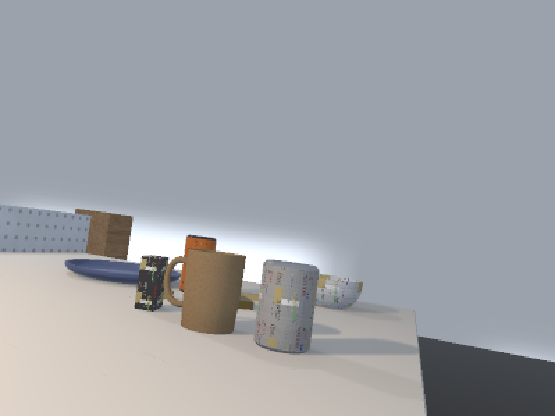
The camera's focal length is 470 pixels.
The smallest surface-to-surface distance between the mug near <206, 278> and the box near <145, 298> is 37 mm.
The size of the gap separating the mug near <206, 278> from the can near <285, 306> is 36 mm.
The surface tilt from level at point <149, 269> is 90°.
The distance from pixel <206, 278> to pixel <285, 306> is 117 mm.
